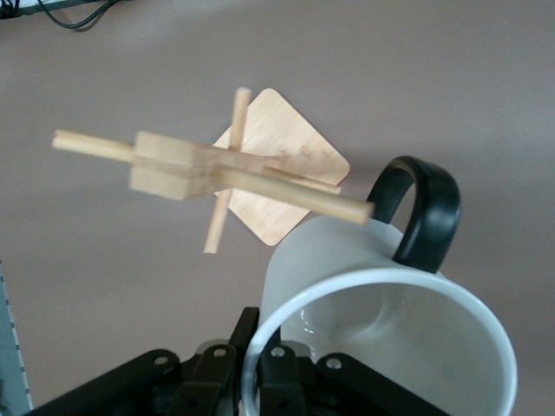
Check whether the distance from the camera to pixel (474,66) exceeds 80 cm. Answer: No.
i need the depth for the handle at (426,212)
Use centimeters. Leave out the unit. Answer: 10.4
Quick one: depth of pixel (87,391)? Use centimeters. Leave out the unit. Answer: 9.6
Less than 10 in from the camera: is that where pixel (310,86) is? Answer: No.
